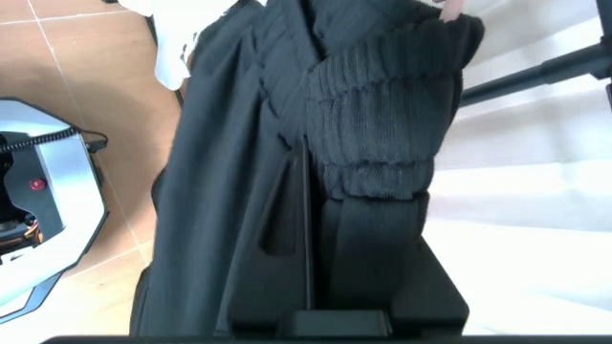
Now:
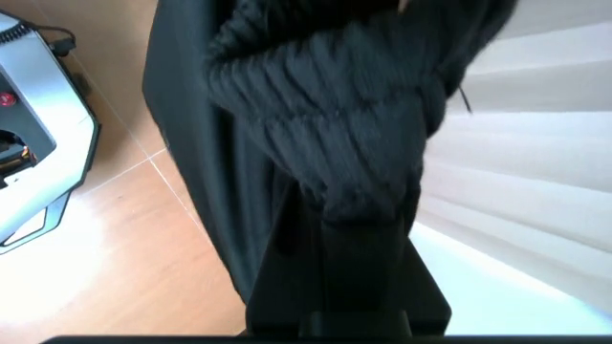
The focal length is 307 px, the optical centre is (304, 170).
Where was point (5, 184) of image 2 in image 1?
[1, 262]
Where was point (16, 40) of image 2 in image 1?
[63, 139]
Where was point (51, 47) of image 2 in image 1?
[87, 146]
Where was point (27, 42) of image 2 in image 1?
[70, 141]
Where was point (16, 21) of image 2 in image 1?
[68, 126]
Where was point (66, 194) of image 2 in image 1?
[58, 275]
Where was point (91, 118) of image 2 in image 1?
[103, 205]
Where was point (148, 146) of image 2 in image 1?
[140, 235]
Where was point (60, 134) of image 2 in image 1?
[71, 217]
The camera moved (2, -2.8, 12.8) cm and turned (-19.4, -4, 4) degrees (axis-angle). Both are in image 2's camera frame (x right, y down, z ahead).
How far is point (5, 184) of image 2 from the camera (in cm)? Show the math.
In image 1: (1, 262)
Lens distortion: too large to triangulate
Depth by eye ≈ 67.7 cm
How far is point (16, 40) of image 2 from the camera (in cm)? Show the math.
In image 1: (63, 139)
Lens distortion: too large to triangulate
Depth by eye ≈ 64.1 cm
